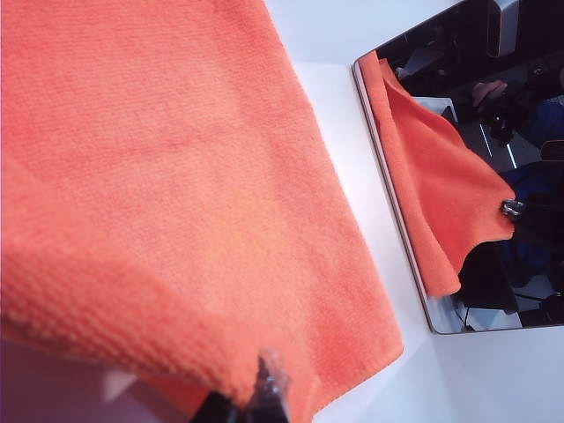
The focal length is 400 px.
the point at (235,168) or the point at (417,39) nearer to camera
A) the point at (417,39)
B) the point at (235,168)
B)
In the actual world, the point at (417,39) is how far from the point at (197,42)?
A) 13.9 centimeters
B) 6.6 centimeters
C) 3.1 centimeters
A)
Camera distance of the point at (359,354)?
A) 21.0 centimeters
B) 42.3 centimeters
A)
the camera and the point at (197,42) less than 9 centimeters apart?
A) Yes
B) No
B)
I'm wondering how far the point at (235,168) is from the point at (85,168).
A) 13.4 centimeters
B) 7.1 centimeters
B)
Along the viewing direction, how far away is the point at (304,195)?
A) 66.7 centimeters
B) 38.9 centimeters
C) 22.7 centimeters
C)
Guess how far the point at (85,168) is from the lens.
A) 35.5 centimeters
B) 3.7 centimeters
C) 7.9 centimeters
D) 16.8 centimeters
D)
Distance of the point at (248,190) from the lens?
A) 13.0 centimeters
B) 34.5 centimeters
C) 21.1 centimeters
C)
